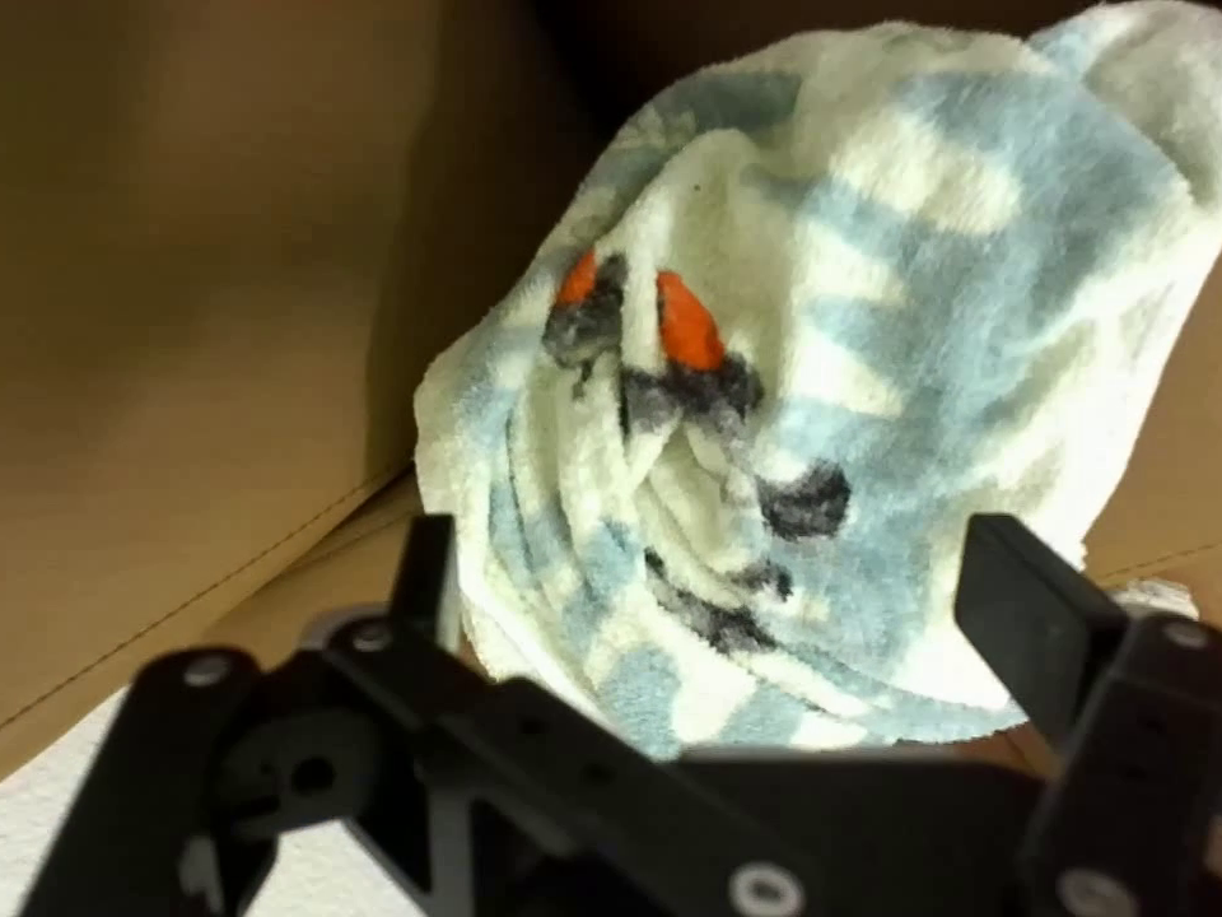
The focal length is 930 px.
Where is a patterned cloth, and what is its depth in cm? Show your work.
Pixel: (840, 395)
Endpoints: (559, 223), (1125, 465)
Size in pixels = √((1125 − 559)² + (465 − 223)²) = 616 px
Real size ≈ 15.1 cm
Distance = focal length × real size ÷ size in pixels = 930 × 15.1 ÷ 616 = 22.8 cm
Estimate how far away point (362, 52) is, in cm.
31.6
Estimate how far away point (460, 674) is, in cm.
10.7
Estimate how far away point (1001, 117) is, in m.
0.193
